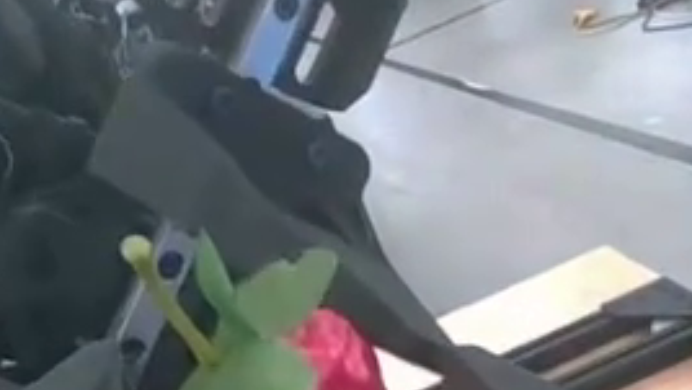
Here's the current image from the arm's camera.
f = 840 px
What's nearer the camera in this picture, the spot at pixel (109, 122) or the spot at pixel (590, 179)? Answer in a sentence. The nearer to the camera, of the spot at pixel (109, 122) and the spot at pixel (590, 179), is the spot at pixel (109, 122).
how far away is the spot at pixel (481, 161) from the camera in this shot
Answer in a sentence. The z-distance from the camera to the spot at pixel (481, 161) is 3.27 meters.
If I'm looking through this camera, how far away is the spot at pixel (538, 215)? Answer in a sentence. Looking through the camera, the spot at pixel (538, 215) is about 2.75 meters away.
